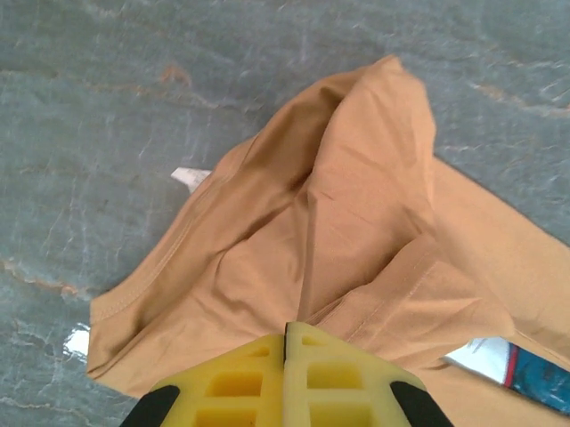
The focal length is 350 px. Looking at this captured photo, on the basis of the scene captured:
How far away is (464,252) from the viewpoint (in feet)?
0.843

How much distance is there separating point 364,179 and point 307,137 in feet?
0.157

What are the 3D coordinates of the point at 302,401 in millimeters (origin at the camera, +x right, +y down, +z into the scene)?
(3, 30, 56)

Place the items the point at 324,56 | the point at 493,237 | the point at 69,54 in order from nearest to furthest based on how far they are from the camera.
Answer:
the point at 69,54 < the point at 324,56 < the point at 493,237

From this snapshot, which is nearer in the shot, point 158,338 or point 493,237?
point 158,338

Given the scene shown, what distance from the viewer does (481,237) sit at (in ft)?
0.857

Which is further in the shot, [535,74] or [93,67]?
[535,74]

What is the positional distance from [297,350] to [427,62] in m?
0.257

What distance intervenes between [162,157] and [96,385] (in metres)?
0.147

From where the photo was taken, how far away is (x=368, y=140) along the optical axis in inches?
8.71

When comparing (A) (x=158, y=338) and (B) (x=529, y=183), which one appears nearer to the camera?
(A) (x=158, y=338)

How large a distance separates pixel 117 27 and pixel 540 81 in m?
0.316

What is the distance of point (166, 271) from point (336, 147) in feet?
0.434

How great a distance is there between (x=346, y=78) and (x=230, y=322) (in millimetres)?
181

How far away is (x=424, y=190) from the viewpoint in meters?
0.238

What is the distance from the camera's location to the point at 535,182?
0.904 feet

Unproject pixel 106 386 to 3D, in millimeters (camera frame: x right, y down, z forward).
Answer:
(-108, 107, 215)

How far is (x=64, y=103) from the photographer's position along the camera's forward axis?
21.1 centimetres

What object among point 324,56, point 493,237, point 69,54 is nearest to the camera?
point 69,54

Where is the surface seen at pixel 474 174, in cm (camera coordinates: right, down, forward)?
(14.7, -3.0, 26.5)

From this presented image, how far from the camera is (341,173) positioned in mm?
217

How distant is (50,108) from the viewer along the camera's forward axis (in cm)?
21.0

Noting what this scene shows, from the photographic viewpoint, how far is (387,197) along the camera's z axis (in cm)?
22.8
